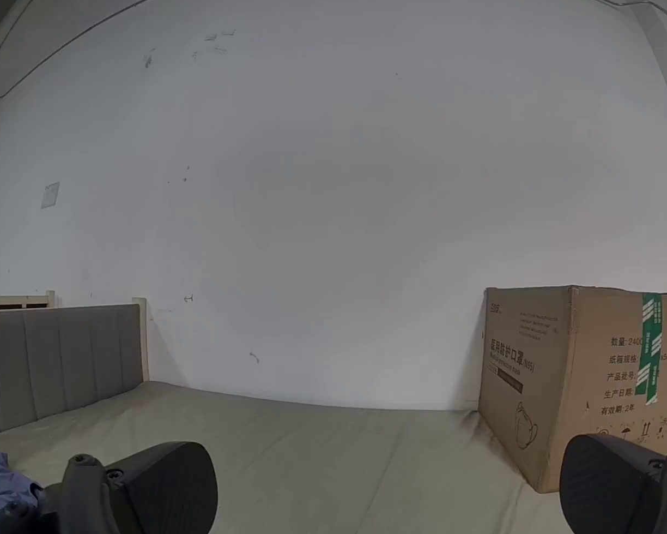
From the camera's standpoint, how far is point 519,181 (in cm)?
111.9

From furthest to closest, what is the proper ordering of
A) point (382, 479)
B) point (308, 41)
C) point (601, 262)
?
point (308, 41), point (601, 262), point (382, 479)

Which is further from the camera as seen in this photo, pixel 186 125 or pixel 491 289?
pixel 186 125

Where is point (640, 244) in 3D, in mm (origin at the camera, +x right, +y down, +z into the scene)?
(1428, -153, 968)

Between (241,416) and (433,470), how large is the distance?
0.67 metres

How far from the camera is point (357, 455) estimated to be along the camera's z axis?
749 mm

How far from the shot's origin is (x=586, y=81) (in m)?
1.06

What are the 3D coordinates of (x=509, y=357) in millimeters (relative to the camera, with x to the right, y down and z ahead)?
(536, 275, 820)

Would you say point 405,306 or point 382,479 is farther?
point 405,306

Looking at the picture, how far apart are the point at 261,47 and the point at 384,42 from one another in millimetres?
643

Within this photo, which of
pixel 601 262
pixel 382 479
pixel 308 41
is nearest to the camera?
pixel 382 479

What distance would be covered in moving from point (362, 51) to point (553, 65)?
986mm

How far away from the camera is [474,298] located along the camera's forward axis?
1.12 meters

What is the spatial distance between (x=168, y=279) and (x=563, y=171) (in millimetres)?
1862

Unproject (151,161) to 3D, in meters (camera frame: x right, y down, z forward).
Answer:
(-0.972, -0.563, 1.427)

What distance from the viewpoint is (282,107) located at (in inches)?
52.29

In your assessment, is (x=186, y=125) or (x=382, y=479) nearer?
(x=382, y=479)

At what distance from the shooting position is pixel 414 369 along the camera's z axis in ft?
3.72

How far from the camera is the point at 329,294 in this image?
1.22m

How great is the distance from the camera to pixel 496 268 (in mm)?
1112

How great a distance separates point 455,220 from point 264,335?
0.90 m

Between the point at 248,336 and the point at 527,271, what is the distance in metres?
1.18

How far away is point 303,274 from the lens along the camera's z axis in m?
1.24
